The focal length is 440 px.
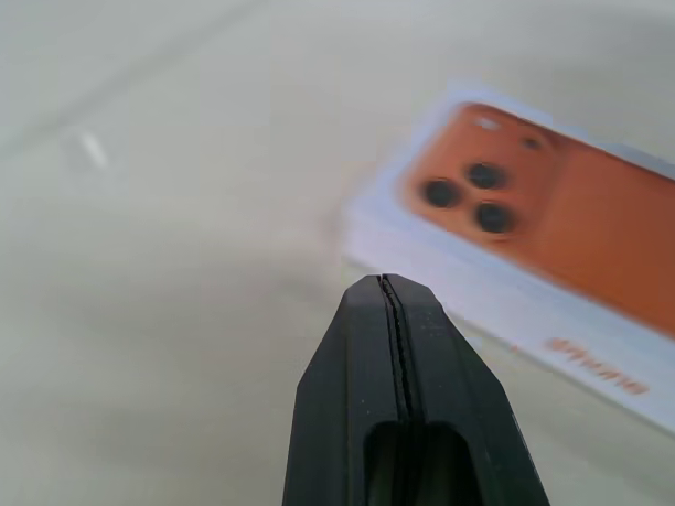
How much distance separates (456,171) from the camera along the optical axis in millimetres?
157

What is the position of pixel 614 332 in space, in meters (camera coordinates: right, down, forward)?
(0.079, 0.023, 0.123)

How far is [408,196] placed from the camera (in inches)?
5.83

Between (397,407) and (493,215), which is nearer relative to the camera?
(397,407)

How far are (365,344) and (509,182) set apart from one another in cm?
11.1

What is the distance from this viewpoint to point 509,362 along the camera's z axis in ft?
0.483

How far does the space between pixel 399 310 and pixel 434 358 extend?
0.012 meters

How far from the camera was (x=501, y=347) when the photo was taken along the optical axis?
0.492 feet

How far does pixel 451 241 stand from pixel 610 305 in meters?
0.048

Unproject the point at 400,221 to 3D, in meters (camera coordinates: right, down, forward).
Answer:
(0.021, -0.011, 0.143)

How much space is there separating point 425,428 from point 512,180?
0.121 m

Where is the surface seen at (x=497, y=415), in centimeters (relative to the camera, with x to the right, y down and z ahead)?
(2.2, 2.3, 6.0)

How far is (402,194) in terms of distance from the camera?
0.148 meters

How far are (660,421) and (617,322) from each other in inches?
1.70

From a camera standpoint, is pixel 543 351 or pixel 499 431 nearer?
pixel 499 431

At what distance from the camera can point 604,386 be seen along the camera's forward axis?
138 mm

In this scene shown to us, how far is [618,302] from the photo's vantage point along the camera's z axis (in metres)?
0.124

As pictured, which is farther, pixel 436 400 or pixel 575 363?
pixel 575 363

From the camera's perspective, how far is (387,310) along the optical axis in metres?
0.076

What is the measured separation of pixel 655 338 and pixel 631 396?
27 millimetres

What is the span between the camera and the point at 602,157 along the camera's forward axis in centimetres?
16.5
